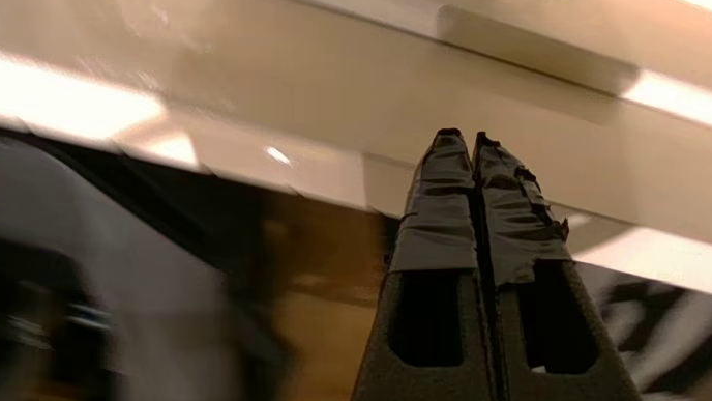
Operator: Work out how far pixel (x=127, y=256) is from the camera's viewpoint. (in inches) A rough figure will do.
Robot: The estimated depth of pixel (x=127, y=256) from the camera is 18 inches.
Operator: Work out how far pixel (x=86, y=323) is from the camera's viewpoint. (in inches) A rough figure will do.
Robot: The estimated depth of pixel (x=86, y=323) from the camera is 19 inches.
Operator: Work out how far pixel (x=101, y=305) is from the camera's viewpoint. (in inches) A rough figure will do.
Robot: The estimated depth of pixel (x=101, y=305) from the camera is 19 inches.
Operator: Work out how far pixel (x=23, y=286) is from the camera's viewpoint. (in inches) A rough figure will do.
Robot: The estimated depth of pixel (x=23, y=286) from the camera is 19 inches.
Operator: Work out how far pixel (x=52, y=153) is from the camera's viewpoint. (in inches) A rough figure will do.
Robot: The estimated depth of pixel (x=52, y=153) from the camera is 15 inches.
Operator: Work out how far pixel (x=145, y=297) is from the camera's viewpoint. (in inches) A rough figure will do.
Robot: The estimated depth of pixel (x=145, y=297) from the camera is 18 inches.
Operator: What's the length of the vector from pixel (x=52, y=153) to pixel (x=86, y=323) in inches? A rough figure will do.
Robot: Going straight from pixel (x=52, y=153) to pixel (x=86, y=323) covers 6 inches.
